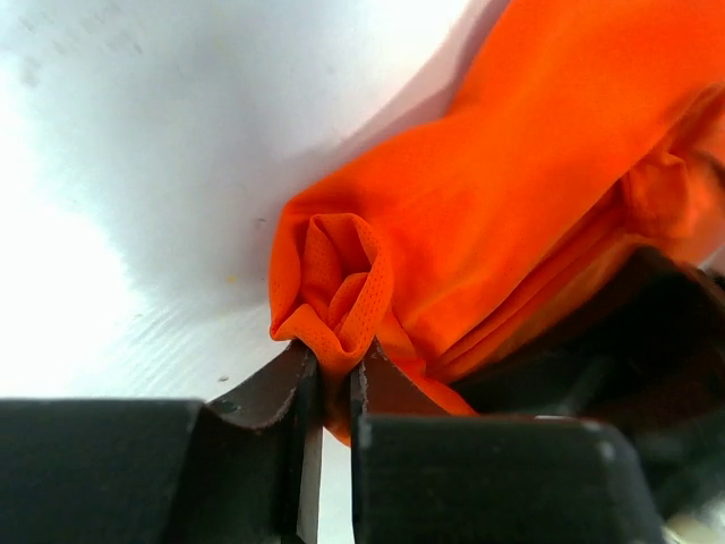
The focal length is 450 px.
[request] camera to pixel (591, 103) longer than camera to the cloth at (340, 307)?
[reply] yes
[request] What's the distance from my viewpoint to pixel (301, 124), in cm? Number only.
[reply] 13.2
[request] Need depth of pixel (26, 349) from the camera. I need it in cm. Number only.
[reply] 12.9
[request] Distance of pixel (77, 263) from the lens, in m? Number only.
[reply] 0.124
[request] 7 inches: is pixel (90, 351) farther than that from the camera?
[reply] no
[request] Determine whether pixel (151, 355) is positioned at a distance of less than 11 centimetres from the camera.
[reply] no
